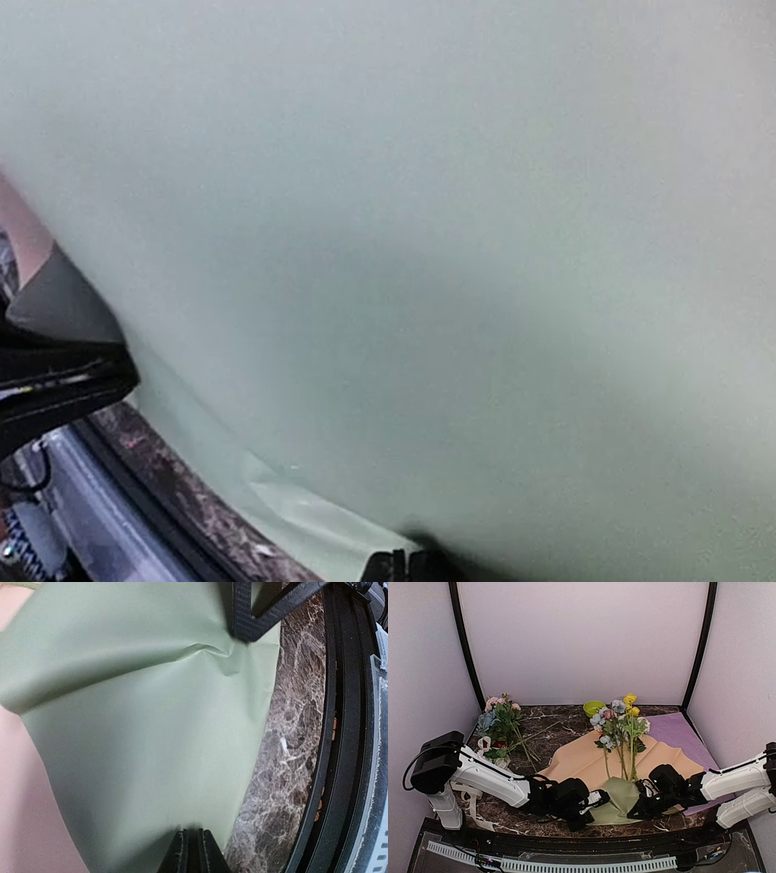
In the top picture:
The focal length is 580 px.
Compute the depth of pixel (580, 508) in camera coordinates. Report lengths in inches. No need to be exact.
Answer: Approximately 3 inches.
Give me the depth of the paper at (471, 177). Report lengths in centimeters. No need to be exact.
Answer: Around 6 centimeters.
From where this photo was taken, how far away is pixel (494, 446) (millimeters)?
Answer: Looks like 74 millimeters.
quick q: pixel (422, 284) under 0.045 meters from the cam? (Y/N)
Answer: N
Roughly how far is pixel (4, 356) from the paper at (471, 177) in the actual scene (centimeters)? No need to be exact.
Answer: I'd say 16 centimeters.
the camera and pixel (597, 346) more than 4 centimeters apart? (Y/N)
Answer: Y
